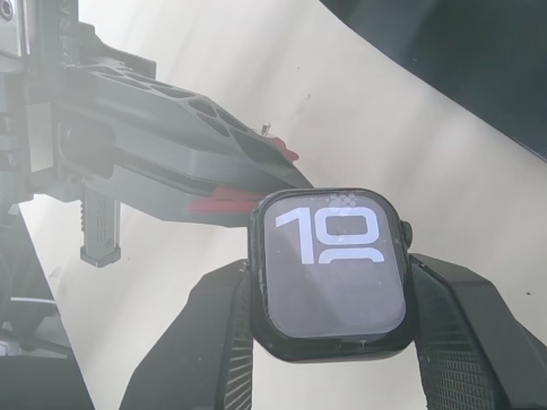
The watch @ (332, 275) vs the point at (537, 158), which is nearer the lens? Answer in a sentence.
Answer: Between the point at (537, 158) and the watch @ (332, 275), the nearer to the camera turns out to be the watch @ (332, 275).
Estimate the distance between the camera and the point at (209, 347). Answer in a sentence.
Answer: The distance from the camera to the point at (209, 347) comes out to 65 mm.
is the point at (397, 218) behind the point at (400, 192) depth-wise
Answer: no
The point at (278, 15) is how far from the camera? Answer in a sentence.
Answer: The picture puts the point at (278, 15) at a depth of 240 mm.
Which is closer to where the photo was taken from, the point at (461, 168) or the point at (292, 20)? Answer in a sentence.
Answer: Of the point at (461, 168) and the point at (292, 20), nearest the camera position is the point at (461, 168).
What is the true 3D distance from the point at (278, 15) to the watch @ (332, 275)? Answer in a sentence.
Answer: The direct distance between the point at (278, 15) and the watch @ (332, 275) works out to 189 mm.
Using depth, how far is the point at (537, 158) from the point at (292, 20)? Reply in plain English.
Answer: Straight-line distance, the point at (537, 158) to the point at (292, 20): 144 mm.
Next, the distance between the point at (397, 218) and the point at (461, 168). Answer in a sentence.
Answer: The 3D distance between the point at (397, 218) and the point at (461, 168) comes to 68 mm.
